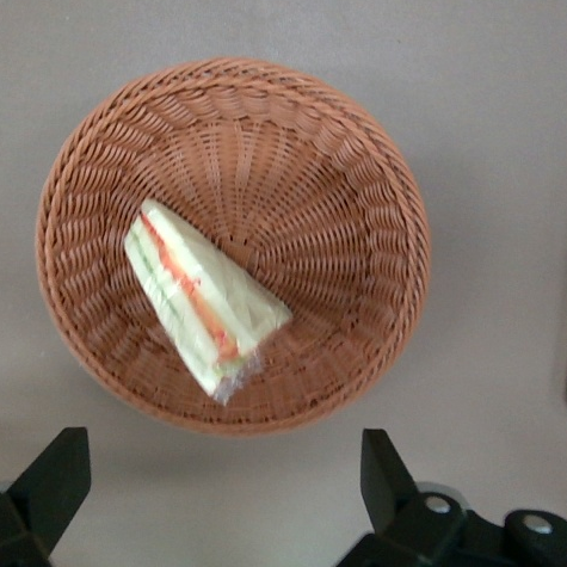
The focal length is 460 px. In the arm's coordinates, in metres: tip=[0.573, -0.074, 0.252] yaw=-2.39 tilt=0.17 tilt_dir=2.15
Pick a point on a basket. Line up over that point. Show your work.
Basket: pixel (269, 160)
Spot straight below the gripper: (254, 258)
Gap right in the picture ≈ 0.012 m
Gap up in the picture ≈ 0.078 m
Picture right, in the arm's axes = (cos(yaw), sin(yaw)) = (cos(-2.39), sin(-2.39)) = (-0.731, -0.683)
Picture up, in the arm's axes = (-sin(yaw), cos(yaw)) = (0.683, -0.731)
Move = gap right * picture right + gap up * picture up = 0.012 * (-0.731, -0.683) + 0.078 * (0.683, -0.731) = (0.045, -0.065) m
Target = tip + move = (0.573, -0.074) + (0.045, -0.065) = (0.618, -0.139) m
Distance to move = sqrt(0.045^2 + (-0.065)^2) = 0.079 m
Lined up before the move (within 0.02 m)? 0.079 >= 0.02, so no
